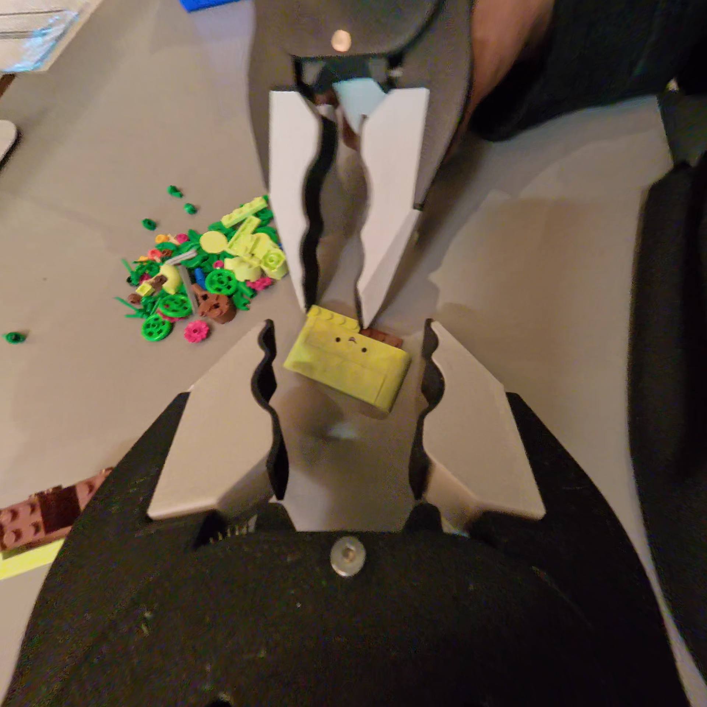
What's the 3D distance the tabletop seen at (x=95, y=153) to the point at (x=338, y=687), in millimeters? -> 376 millimeters
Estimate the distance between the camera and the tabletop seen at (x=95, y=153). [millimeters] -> 255 millimeters
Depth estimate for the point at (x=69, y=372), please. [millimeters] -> 186 millimeters
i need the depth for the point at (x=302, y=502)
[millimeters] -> 146 millimeters
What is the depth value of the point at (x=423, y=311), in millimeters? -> 172 millimeters
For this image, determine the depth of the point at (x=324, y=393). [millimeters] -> 163 millimeters
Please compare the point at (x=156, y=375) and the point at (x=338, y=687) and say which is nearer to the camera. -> the point at (x=338, y=687)
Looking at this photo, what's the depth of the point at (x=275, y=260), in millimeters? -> 182 millimeters
